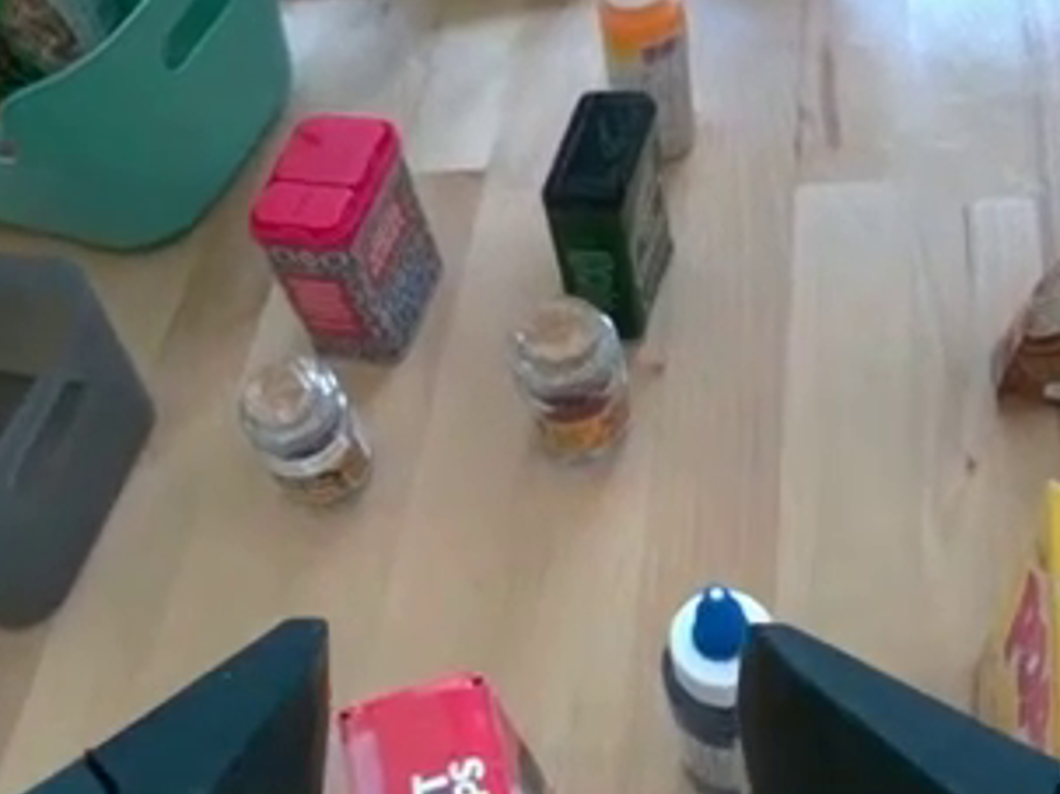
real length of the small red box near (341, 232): 10.3 cm
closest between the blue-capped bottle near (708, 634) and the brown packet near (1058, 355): the blue-capped bottle
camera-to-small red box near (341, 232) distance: 43.3 cm
